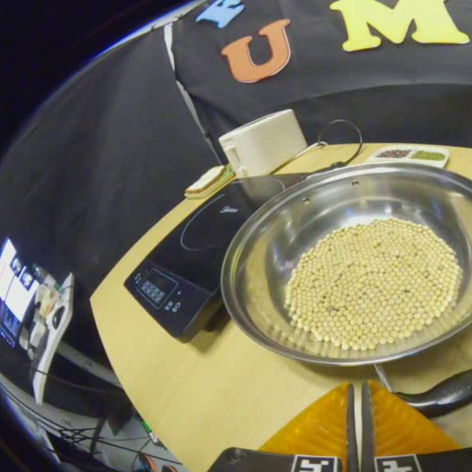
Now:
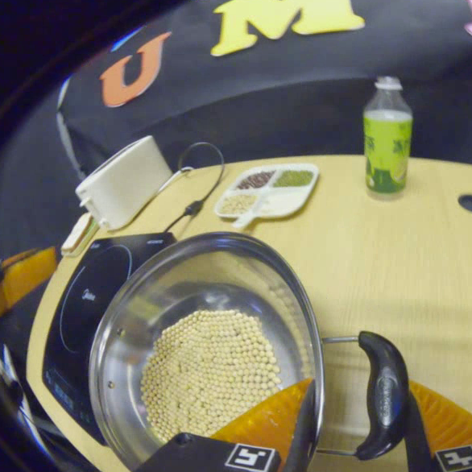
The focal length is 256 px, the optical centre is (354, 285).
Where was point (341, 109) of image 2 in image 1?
[462, 110]
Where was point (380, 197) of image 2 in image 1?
out of view
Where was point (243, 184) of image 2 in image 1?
[383, 155]
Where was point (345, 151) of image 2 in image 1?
[467, 146]
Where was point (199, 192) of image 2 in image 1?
[340, 157]
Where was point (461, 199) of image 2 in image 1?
out of view
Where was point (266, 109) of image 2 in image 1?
[397, 102]
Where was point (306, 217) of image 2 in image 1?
hidden
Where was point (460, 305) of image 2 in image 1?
out of view
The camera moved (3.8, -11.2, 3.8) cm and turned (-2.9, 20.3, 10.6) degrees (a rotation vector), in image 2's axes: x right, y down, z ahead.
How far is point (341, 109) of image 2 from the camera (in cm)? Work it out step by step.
In image 1: (462, 110)
Lens distortion: too large to triangulate
Depth by eye ≈ 45.9 cm
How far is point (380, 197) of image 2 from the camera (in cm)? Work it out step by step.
In image 1: out of view, so can't triangulate
Depth by eye ≈ 36.7 cm
